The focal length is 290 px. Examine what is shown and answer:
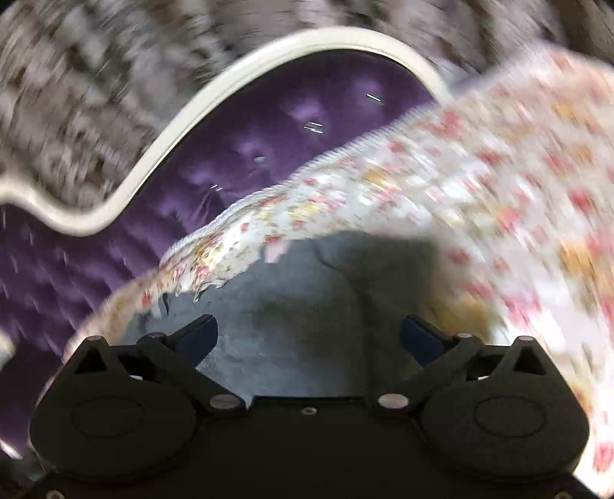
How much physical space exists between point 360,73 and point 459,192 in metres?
0.249

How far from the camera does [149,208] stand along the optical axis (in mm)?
450

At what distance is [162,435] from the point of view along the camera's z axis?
0.136 feet

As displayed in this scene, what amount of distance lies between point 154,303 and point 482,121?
1.539 feet

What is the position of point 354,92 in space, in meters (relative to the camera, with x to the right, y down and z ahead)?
(0.061, -0.224, 0.355)

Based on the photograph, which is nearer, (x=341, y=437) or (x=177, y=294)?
(x=341, y=437)

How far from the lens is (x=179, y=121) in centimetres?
39.0

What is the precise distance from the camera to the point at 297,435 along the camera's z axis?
0.158ft

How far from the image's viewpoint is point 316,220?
29.3 cm

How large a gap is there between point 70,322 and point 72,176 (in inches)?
14.80

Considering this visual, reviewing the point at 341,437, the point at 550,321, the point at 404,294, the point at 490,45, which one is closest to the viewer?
the point at 341,437

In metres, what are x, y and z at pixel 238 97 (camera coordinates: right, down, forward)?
(-0.106, -0.225, 0.365)

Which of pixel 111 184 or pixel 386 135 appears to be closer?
pixel 386 135

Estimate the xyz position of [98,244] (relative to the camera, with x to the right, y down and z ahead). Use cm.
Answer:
(-45.3, -1.6, 49.0)

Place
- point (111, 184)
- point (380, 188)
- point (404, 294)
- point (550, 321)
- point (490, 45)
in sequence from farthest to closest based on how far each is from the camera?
1. point (111, 184)
2. point (490, 45)
3. point (380, 188)
4. point (404, 294)
5. point (550, 321)

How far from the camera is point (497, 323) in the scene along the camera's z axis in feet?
0.424

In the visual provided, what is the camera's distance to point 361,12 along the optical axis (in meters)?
0.317

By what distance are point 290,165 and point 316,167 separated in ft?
0.182

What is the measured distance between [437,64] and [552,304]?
42.3cm

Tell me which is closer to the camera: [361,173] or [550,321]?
[550,321]

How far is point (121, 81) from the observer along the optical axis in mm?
324

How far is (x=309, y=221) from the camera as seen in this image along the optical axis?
298 mm

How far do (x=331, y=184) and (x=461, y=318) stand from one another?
0.218 meters
